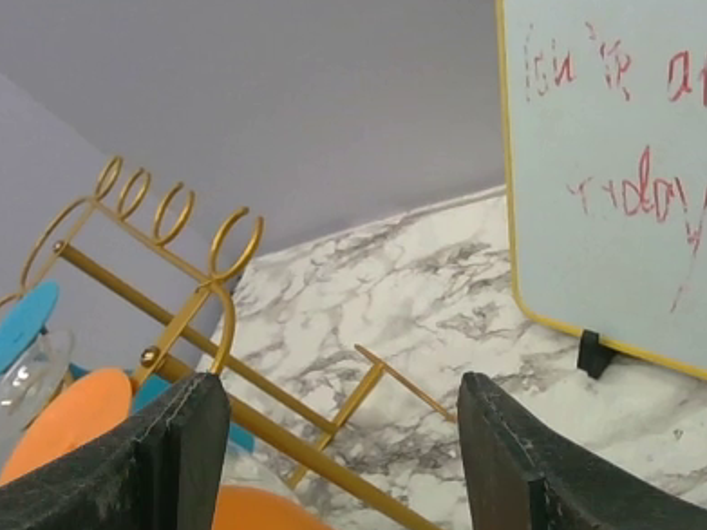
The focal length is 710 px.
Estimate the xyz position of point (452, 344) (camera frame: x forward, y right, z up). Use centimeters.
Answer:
(67.5, 9.5, -7.7)

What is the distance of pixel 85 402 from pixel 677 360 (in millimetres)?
383

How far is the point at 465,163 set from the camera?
78.2 cm

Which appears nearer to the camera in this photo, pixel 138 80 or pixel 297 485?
pixel 297 485

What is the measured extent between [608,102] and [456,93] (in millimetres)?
241

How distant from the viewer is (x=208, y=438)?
0.427 feet

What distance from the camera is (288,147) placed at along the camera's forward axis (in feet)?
2.783

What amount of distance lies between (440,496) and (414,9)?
42.3 cm

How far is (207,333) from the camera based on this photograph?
3.345 feet

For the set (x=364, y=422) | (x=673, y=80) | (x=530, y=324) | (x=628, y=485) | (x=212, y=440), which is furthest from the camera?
(x=364, y=422)

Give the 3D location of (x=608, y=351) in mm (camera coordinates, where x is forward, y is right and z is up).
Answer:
(538, 196, -67)

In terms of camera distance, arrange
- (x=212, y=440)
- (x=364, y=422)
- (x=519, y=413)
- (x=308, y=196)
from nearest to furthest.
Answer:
1. (x=519, y=413)
2. (x=212, y=440)
3. (x=364, y=422)
4. (x=308, y=196)

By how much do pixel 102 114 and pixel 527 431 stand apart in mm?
895

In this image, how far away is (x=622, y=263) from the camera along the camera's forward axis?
502mm

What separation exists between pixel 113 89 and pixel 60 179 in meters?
0.154

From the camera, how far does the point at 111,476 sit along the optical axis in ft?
0.292

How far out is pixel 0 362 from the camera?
391mm

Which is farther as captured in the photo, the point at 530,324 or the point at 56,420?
the point at 530,324

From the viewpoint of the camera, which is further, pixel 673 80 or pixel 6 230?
pixel 6 230

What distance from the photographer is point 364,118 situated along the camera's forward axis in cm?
77.3

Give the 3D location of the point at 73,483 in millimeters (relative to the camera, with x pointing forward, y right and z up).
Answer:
(86, -35, -27)

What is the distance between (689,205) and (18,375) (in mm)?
404

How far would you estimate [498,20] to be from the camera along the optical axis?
0.550 metres
